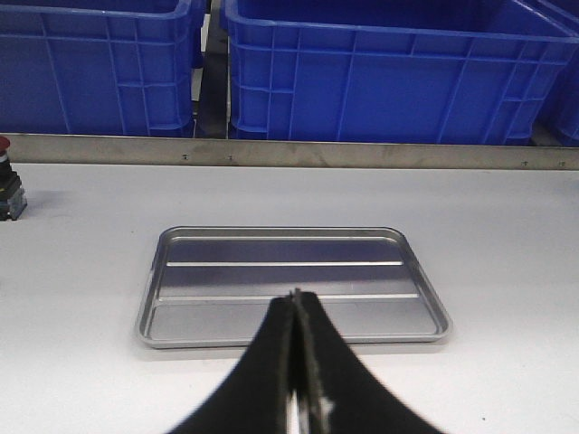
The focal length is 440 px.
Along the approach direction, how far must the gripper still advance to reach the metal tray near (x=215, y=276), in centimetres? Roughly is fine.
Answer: The metal tray near (x=215, y=276) is 24 cm ahead.
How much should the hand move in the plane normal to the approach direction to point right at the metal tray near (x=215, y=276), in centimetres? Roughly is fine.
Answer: Move 7 cm to the left and 12 cm down.
